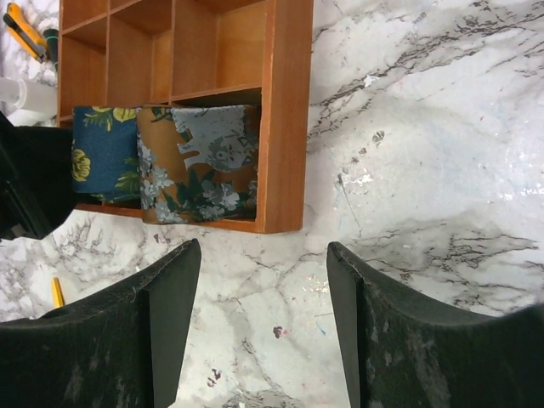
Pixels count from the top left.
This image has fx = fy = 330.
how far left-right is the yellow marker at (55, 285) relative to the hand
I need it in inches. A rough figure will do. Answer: Maybe 11 inches left.
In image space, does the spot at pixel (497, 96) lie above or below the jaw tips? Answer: The spot at pixel (497, 96) appears above the jaw tips in the photo.
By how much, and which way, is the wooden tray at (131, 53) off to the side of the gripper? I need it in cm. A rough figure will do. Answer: 12 centimetres left to line up with the wooden tray at (131, 53).
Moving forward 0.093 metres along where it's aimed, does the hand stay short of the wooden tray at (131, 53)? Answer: yep
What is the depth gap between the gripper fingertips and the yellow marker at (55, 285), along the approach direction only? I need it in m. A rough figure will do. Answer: Approx. 0.12 metres.
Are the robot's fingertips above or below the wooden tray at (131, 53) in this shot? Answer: The robot's fingertips appear below the wooden tray at (131, 53) in the shot.
